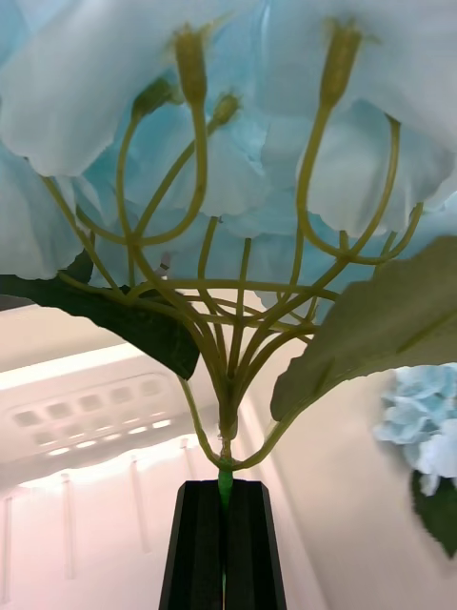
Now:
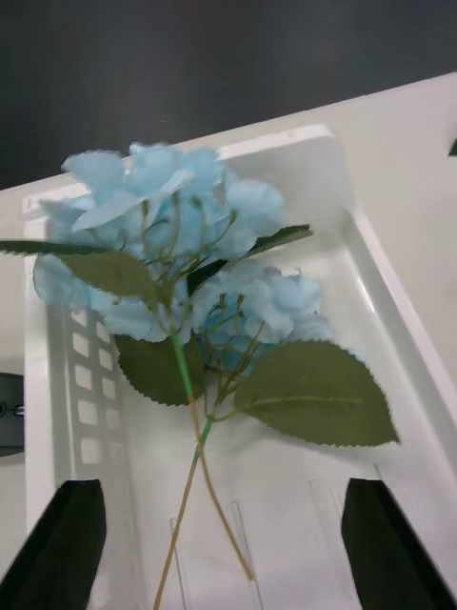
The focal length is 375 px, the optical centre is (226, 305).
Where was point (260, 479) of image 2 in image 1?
out of view
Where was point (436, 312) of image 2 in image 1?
[312, 495]
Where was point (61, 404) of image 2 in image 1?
out of view
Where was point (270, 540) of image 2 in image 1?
out of view
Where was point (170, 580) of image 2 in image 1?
out of view
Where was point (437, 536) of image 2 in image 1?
out of view
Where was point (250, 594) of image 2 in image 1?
out of view
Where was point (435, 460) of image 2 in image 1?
out of view
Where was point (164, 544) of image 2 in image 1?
out of view
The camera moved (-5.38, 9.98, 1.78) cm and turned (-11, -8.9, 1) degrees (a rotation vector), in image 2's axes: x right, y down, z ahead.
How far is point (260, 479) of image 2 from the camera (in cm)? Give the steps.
In image 1: out of view, so can't triangulate
Depth by eye ≈ 28.5 cm
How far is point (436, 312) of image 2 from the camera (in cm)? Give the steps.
In image 1: (312, 495)
Lens distortion: small
Corrected for the turn = (312, 495) rotated by (11, 8.9, -1) degrees = (370, 416)
Shift in y = 416 - 312 = 104 px
Pixels from centre = 416 - 305 = 111 px
Depth = (focal length · move down - pixels from centre · move ahead) / shift = (375 · 9.98 - 111 · 1.78) / 104 = (3742.5 - 197.58) / 104 = 3544.92 / 104 = 34.1 cm
